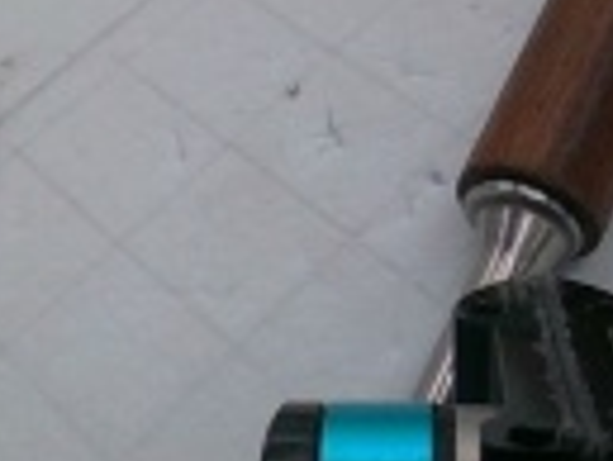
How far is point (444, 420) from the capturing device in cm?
8.0

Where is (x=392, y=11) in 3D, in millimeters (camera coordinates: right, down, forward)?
(12, -31, 148)

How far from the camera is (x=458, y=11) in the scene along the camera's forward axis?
0.145 metres

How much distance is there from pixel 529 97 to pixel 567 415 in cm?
4.9

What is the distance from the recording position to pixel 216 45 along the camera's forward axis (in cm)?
15.2

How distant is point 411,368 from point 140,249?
4.1 cm

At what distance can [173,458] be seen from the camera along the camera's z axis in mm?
117

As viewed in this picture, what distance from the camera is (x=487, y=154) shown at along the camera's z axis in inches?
4.44

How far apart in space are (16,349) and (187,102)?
4.1 cm

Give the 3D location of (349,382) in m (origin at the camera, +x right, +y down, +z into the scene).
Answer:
(0.005, 0.017, 0.117)

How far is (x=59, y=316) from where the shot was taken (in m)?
0.132

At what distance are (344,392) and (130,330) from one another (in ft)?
0.094

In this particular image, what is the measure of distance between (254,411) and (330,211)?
2.8 cm

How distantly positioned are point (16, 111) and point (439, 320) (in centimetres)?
7.1

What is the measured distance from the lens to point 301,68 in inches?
5.75

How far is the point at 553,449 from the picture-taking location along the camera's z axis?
7.1 centimetres

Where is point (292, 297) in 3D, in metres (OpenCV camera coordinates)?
(-0.001, 0.008, 0.126)

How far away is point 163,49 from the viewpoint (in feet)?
0.505
